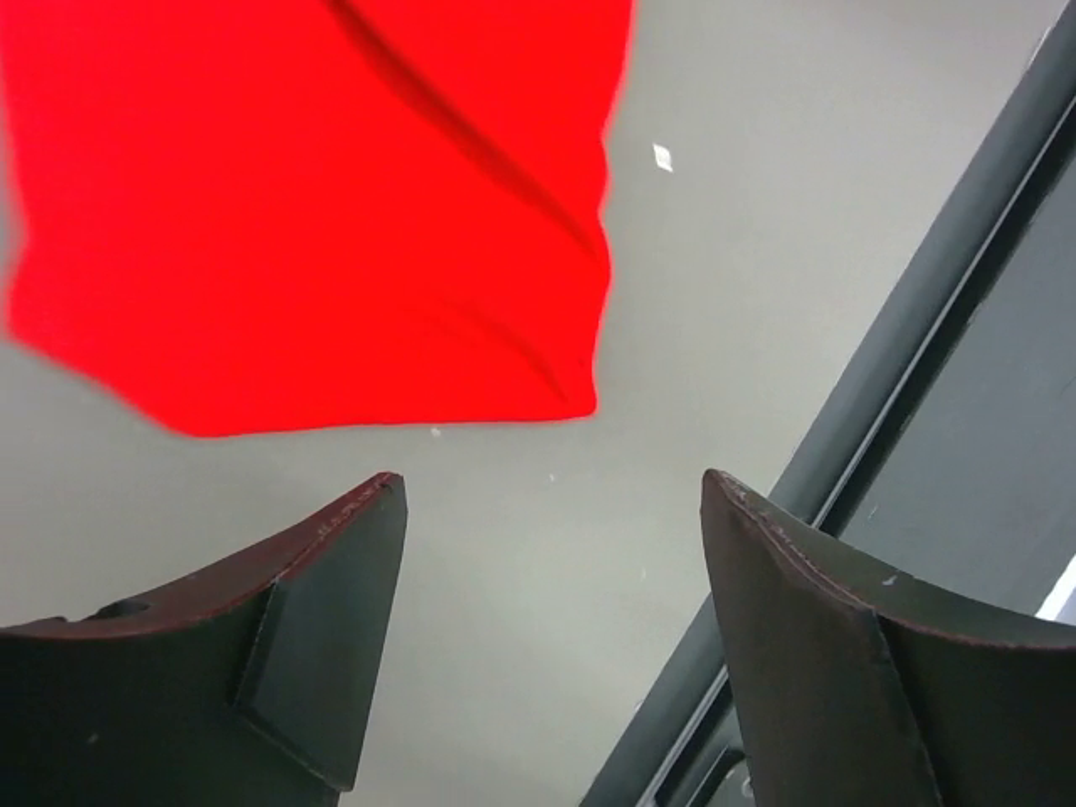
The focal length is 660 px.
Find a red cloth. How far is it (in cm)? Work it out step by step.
Pixel: (308, 214)
Opposite edges: (22, 217), (597, 217)
Size in pixels = 597 - 22 = 575 px
Actual size ≈ 19.9 cm
Distance = focal length · actual size / size in pixels = 660 · 19.9 / 575 = 22.8 cm
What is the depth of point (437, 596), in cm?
27.2
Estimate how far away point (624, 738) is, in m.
0.301
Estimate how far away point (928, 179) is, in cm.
27.3
